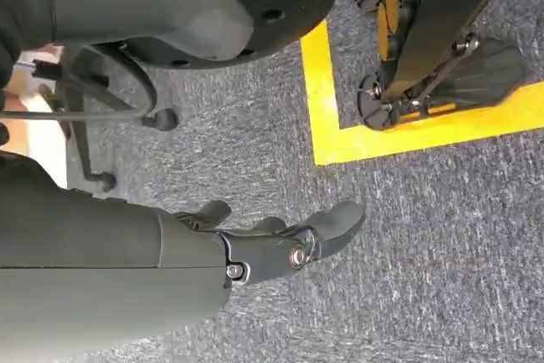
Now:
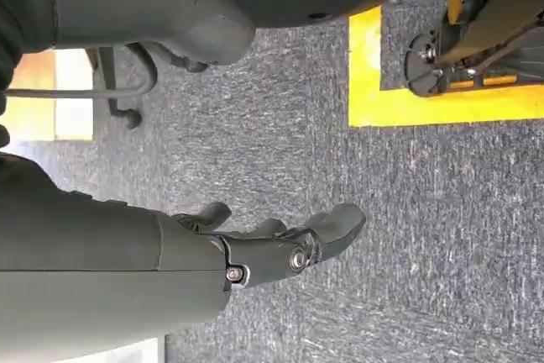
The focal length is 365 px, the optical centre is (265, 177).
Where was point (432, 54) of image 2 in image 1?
[379, 90]
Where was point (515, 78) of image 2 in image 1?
[454, 105]
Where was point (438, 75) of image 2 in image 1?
[388, 109]
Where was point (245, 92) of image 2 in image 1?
[215, 145]
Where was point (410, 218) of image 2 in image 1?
[384, 245]
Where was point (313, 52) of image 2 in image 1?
[275, 101]
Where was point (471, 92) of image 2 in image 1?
[419, 121]
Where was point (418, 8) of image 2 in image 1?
[363, 54]
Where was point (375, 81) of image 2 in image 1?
[334, 121]
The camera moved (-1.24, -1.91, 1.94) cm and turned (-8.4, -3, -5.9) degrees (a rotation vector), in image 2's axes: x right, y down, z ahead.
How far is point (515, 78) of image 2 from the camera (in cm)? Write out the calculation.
Match in image 1: (454, 105)
Lens distortion: small
Corrected for the turn = (454, 105) rotated by (8.4, 3, 5.9) degrees = (496, 67)
Parallax in x = 496 - 515 = -19 px
Pixels from centre = 496 - 265 = 231 px
Depth = (focal length * move right - pixels from centre * move ahead) / parallax = (365 * (-1.24) - 231 * 1.94) / (-19) = (-452.6 - 448.14) / (-19) = -900.74 / (-19) = 47.4 cm
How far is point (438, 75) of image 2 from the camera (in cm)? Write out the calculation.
Match in image 1: (388, 109)
Lens distortion: small
Corrected for the turn = (388, 109) rotated by (8.4, 3, 5.9) degrees = (424, 65)
Parallax in x = 424 - 438 = -14 px
Pixels from centre = 424 - 265 = 159 px
Depth = (focal length * move right - pixels from centre * move ahead) / parallax = (365 * (-1.24) - 159 * 1.94) / (-14) = (-452.6 - 308.46) / (-14) = -761.06 / (-14) = 54.4 cm
